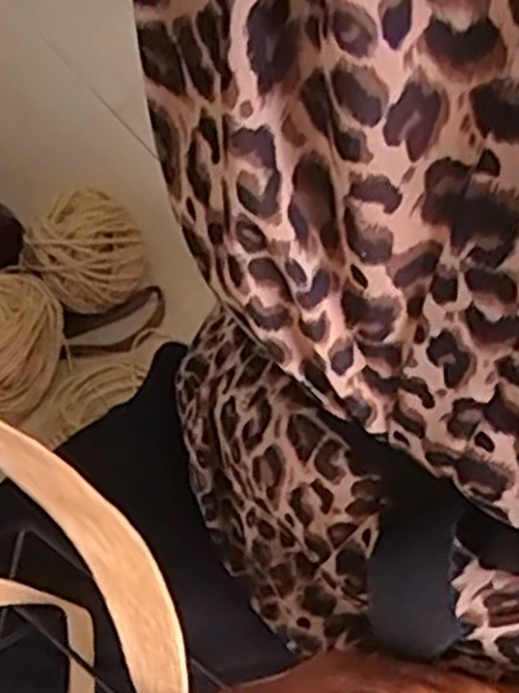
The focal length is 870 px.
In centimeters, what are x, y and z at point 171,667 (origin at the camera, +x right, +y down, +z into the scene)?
(-2.6, 9.5, 25.0)

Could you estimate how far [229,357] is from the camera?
38.8cm

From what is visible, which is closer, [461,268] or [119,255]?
[461,268]

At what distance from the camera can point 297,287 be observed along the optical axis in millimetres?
228

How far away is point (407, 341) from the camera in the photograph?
23.4 centimetres

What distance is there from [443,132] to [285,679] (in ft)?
0.566

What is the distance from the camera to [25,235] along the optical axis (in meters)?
1.078

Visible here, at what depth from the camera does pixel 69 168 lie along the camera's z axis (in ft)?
4.511

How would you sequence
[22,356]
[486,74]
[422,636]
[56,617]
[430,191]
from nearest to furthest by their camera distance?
[486,74], [430,191], [422,636], [56,617], [22,356]

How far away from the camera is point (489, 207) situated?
0.637 ft

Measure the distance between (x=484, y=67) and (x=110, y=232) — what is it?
88.4cm

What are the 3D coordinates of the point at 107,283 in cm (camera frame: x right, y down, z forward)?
(-18.3, -7.4, 105.7)

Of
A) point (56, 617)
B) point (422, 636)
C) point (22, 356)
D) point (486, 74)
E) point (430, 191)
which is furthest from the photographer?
point (22, 356)

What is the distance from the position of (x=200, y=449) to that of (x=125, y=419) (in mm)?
139

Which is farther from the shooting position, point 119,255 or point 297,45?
point 119,255

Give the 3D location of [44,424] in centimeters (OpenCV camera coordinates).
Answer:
(-24.8, 9.0, 99.5)

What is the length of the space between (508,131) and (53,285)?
0.906m

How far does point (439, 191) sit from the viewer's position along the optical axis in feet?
0.664

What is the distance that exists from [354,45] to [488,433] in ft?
0.351

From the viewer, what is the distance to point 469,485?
251 millimetres

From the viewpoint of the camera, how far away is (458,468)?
0.249m
